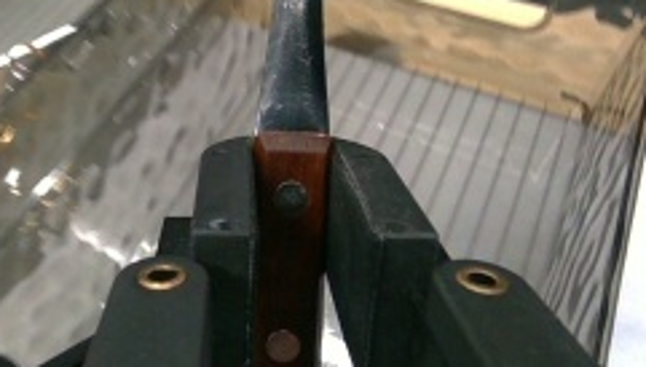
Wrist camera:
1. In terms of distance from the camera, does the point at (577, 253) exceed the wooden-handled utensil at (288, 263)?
Yes.
